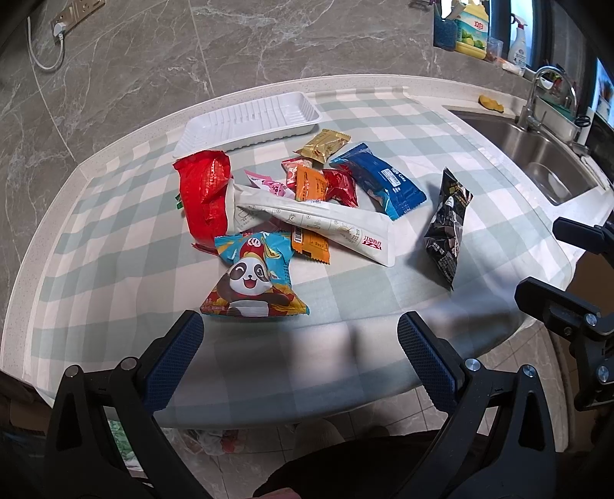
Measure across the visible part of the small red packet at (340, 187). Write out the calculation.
Physical span ≈ 3.4 cm
Endpoints: (327, 188), (355, 187)
Span in pixels = √((355 - 327)² + (188 - 187)²) = 28 px
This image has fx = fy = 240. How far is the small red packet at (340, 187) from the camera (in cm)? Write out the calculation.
Depth = focal length · physical span / span in pixels = 240 · 3.4 / 28 = 29.1 cm
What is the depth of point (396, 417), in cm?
77.0
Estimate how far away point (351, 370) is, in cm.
17.4
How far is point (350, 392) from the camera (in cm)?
16.4
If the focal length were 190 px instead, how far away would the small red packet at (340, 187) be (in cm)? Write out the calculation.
Depth = focal length · physical span / span in pixels = 190 · 3.4 / 28 = 23.1 cm
